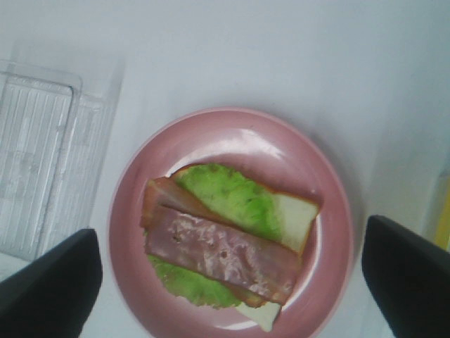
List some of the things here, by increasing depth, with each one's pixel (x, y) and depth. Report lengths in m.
yellow object: [442, 235]; 0.263 m
white bread slice: [297, 214]; 0.280 m
ham slice: [228, 255]; 0.284 m
green lettuce leaf: [236, 198]; 0.287 m
pink plate: [269, 151]; 0.302 m
clear plastic container: [54, 134]; 0.353 m

